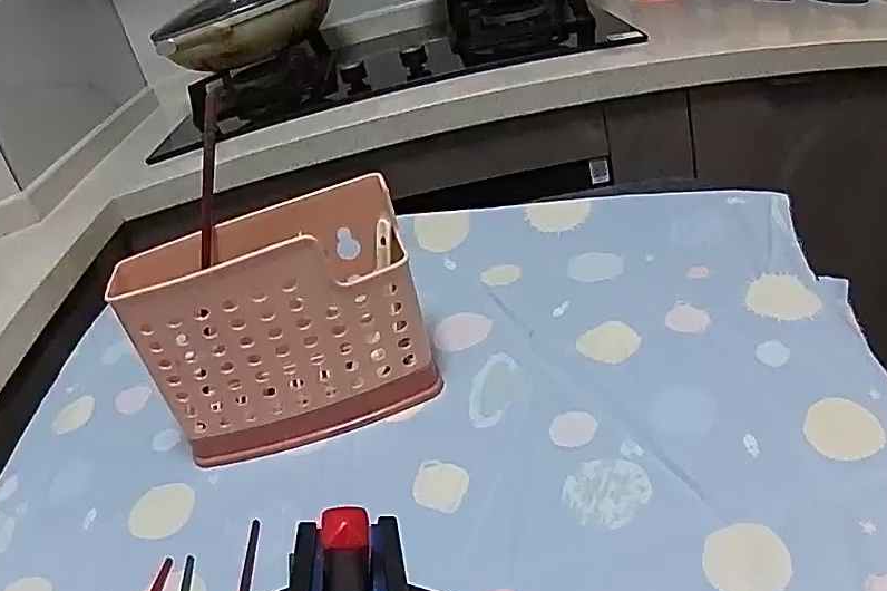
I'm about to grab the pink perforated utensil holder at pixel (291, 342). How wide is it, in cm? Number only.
17.9
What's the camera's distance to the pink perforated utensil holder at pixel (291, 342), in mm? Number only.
435
